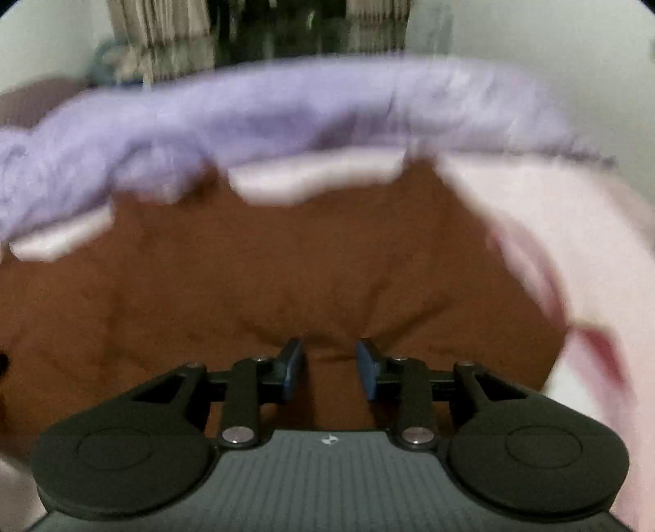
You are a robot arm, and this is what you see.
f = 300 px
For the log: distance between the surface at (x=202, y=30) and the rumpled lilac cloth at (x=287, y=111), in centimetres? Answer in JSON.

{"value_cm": 205.5}

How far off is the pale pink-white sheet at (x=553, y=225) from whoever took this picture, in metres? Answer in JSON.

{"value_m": 0.298}

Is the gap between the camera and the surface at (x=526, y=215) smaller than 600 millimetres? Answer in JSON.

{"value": true}

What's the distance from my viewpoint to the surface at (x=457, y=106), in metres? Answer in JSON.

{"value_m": 0.488}

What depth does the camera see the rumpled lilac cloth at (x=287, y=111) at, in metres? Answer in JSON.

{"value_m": 0.422}

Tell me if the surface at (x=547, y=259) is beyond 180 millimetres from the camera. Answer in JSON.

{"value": true}

